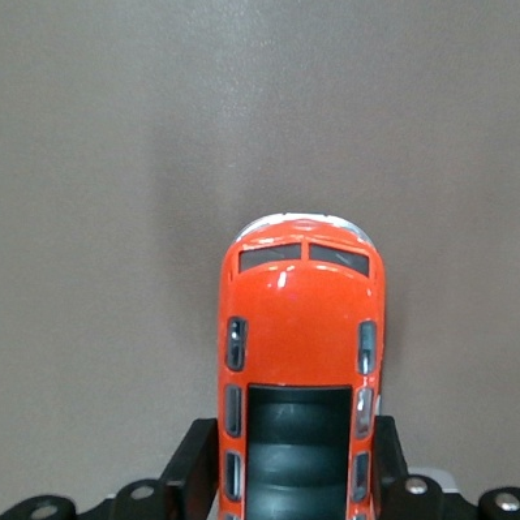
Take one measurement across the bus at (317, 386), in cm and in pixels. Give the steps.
Physical size: about 4.1 cm
Opposite edges: (219, 386), (379, 387)
Size in pixels = sqrt((379 - 219)^2 + (387 - 386)^2) = 160 px
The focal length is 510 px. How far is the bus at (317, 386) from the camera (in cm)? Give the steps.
Distance from the camera = focal length * physical size / size in pixels = 510 * 4.1 / 160 = 13.1 cm
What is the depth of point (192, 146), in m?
0.17
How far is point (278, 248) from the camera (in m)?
0.13
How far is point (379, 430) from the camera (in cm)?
14.6
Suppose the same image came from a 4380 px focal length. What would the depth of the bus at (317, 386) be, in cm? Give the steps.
Distance from the camera = focal length * physical size / size in pixels = 4380 * 4.1 / 160 = 112.2 cm
